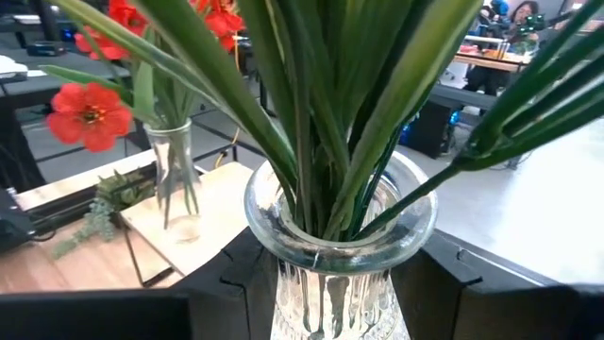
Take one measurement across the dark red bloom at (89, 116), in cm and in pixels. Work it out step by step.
True size: about 3.2 cm
Edges: (82, 139), (99, 85)
Size in pixels = sqrt((99 - 82)^2 + (139 - 85)^2) = 57 px
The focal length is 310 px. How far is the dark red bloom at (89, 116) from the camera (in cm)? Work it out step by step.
Distance from the camera = focal length * true size / size in pixels = 310 * 3.2 / 57 = 17.4 cm
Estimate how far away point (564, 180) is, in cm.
251.4
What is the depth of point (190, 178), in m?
0.361
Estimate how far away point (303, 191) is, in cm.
7.5
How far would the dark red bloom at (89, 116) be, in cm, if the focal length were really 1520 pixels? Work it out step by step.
Distance from the camera = focal length * true size / size in pixels = 1520 * 3.2 / 57 = 85.3 cm
